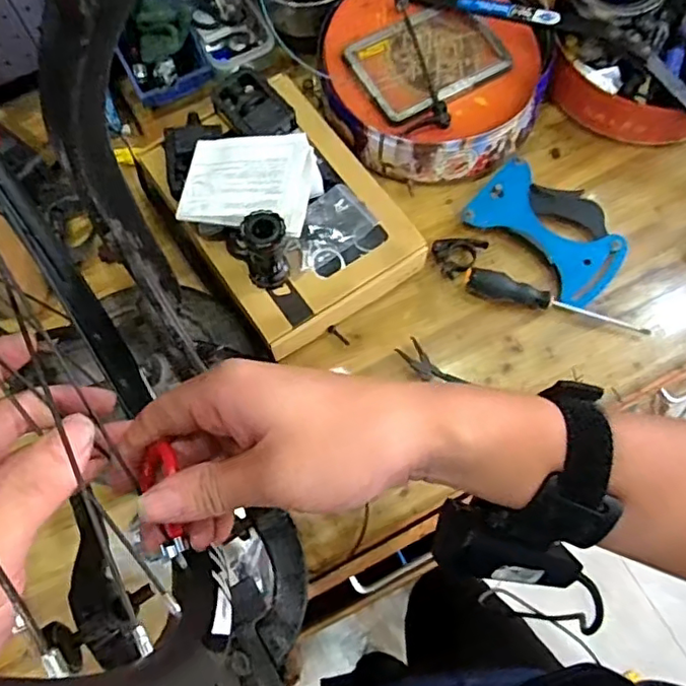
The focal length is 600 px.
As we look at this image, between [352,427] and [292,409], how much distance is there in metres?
0.03

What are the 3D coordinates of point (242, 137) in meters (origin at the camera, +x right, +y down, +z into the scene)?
(-0.121, -0.242, 0.712)

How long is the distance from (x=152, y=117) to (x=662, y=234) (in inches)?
27.93

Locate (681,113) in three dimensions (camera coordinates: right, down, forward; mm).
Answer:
(416, -282, 763)

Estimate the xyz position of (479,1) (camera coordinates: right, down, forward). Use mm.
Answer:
(169, -427, 772)

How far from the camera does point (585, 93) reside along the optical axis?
805 mm

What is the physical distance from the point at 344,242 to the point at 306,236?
0.04 meters

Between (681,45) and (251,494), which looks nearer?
(251,494)

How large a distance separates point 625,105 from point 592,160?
7.4 centimetres

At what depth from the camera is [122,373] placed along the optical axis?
0.44m

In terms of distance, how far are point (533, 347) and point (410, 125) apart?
30.5 cm

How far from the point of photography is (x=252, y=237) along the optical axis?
0.62m

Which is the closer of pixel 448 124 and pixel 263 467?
pixel 263 467

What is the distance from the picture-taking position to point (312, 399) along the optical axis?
0.24 m

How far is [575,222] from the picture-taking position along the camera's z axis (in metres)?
0.78

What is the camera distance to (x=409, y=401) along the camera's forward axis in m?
0.24

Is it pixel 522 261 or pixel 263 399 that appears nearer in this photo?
pixel 263 399

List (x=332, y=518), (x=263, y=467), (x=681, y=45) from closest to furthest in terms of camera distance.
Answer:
(x=263, y=467), (x=332, y=518), (x=681, y=45)

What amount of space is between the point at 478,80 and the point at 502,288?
262 millimetres

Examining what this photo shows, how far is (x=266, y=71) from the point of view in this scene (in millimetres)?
870

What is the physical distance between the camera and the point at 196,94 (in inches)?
33.26

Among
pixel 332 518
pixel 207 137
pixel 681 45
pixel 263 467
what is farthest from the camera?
pixel 681 45

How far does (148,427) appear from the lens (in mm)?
264
